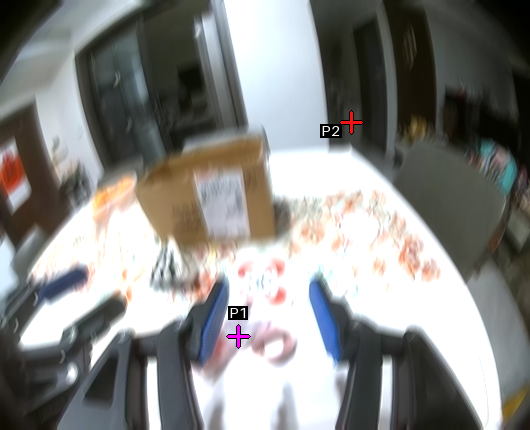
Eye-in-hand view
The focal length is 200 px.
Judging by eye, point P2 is 2.945 m from the camera.
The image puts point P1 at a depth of 0.206 m.
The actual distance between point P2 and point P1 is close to 3.642 m.
